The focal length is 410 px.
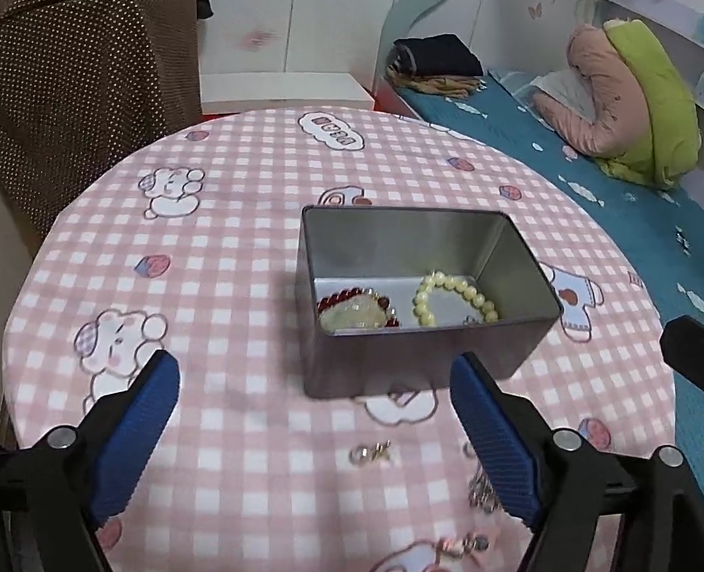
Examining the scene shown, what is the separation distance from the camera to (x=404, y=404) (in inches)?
9.27

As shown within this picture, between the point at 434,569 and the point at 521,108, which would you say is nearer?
the point at 434,569

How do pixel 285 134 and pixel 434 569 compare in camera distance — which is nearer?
pixel 434 569

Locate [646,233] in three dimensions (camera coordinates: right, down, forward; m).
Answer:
(0.895, -0.131, 0.986)

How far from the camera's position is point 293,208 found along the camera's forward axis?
340 millimetres

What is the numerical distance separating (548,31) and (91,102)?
1.901 metres

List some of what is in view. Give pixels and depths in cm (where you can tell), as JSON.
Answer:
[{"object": "dark red bead bracelet", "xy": [359, 300]}, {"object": "small gold earring", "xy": [371, 454], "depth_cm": 21.0}, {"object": "round table", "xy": [215, 285], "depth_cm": 27.0}, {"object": "metal tin", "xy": [500, 345], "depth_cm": 21.6}, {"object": "cream bead bracelet", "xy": [455, 296]}]

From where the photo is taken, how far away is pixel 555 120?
132.2cm

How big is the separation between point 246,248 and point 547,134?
4.593 feet

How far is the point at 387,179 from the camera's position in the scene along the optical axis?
1.299 ft

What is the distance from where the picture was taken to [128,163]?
35.2 centimetres

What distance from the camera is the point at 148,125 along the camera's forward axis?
70.0 cm

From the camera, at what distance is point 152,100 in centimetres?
66.7

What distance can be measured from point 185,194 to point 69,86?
0.559 meters

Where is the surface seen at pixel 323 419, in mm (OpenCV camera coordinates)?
(-15, 75, 221)

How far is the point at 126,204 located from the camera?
1.015 feet

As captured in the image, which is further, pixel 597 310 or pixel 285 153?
pixel 285 153

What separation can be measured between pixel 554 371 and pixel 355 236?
17.5 centimetres
